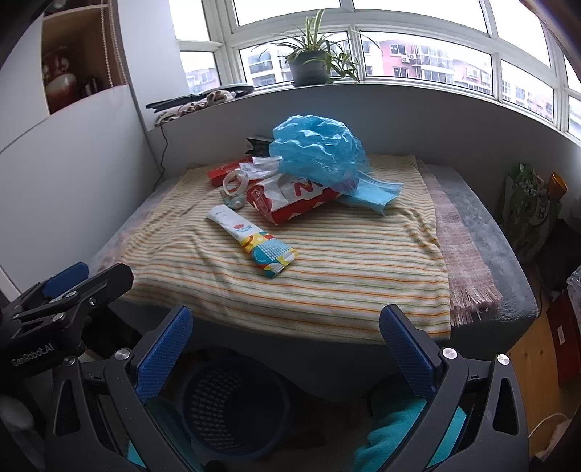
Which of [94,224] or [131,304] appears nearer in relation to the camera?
[131,304]

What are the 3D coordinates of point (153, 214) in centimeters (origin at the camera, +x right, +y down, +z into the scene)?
(-30.5, -6.3, 44.5)

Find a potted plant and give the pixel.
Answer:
(309, 65)

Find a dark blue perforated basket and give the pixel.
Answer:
[232, 407]

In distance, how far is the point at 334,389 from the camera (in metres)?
0.300

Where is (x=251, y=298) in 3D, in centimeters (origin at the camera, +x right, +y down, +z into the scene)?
(-3.6, 5.9, 22.6)

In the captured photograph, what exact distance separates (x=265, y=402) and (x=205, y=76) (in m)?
1.405

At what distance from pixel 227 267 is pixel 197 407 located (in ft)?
1.351

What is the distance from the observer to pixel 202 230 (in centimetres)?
33.1

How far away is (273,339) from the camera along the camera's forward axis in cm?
22.2

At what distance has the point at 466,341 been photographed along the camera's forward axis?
163mm

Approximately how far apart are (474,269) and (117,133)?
2.771 feet

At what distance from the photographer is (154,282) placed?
10.57 inches

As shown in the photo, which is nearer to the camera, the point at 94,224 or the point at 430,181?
the point at 430,181

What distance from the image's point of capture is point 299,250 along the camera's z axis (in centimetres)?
26.2

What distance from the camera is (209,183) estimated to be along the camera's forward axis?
0.498m

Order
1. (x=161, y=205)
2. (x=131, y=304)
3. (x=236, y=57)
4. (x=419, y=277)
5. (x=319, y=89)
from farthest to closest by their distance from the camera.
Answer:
(x=236, y=57)
(x=161, y=205)
(x=319, y=89)
(x=131, y=304)
(x=419, y=277)

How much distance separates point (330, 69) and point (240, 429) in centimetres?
98.4

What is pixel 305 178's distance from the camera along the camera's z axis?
31.7cm
